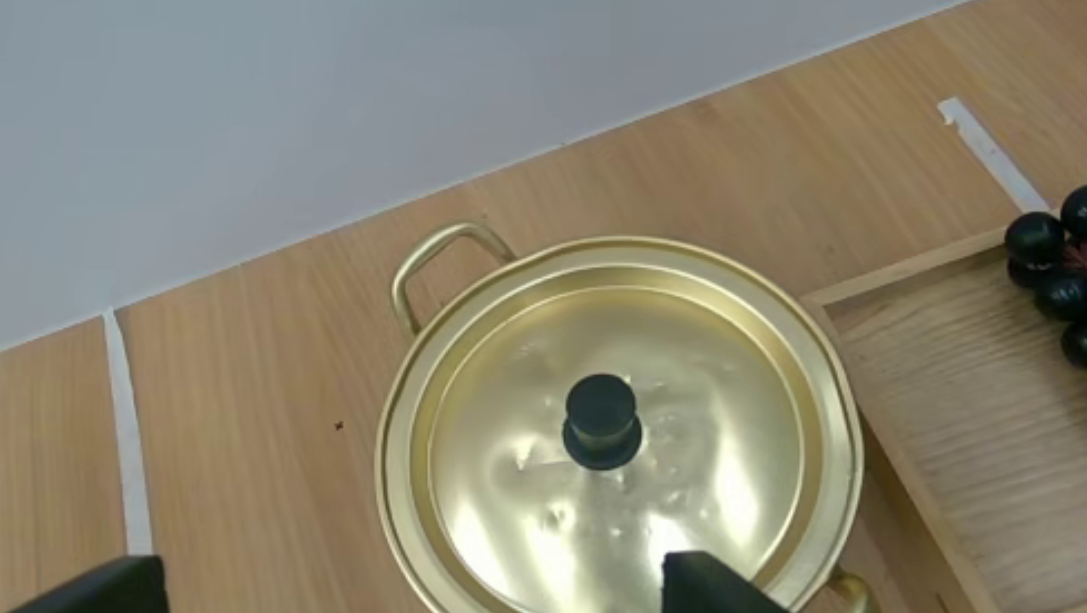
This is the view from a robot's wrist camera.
Would you mind estimating how wide the black knob at (602, 409) is? In cm, please. Digits only.
=> 2.4
Depth to the round golden metal lid at (537, 500), please. In cm, please. Digits only.
=> 29.9
Guess how far the black knob at (602, 409) is from the lens. In cm, please. Digits only.
=> 28.2
